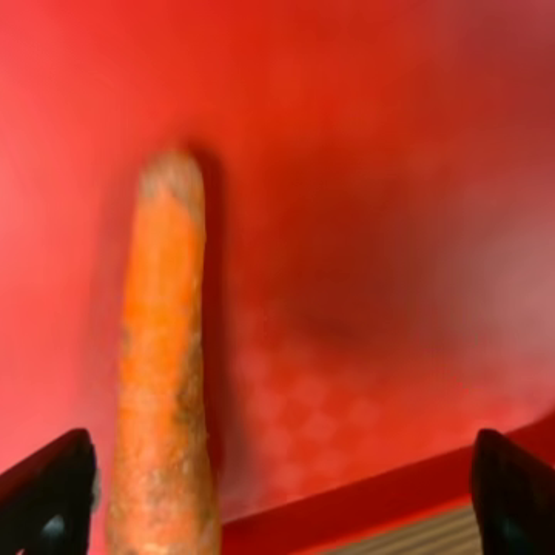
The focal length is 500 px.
Up or down, going by the wrist camera, to point the end effector at the red tray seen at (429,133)?
=> The gripper should go up.
Tell me the along-axis distance from the gripper's tips to the red tray.
=> Looks like 3.6 inches.
how far left or right do the fingers have to go to be in line with the red tray
=> Should be 1.8 inches right.
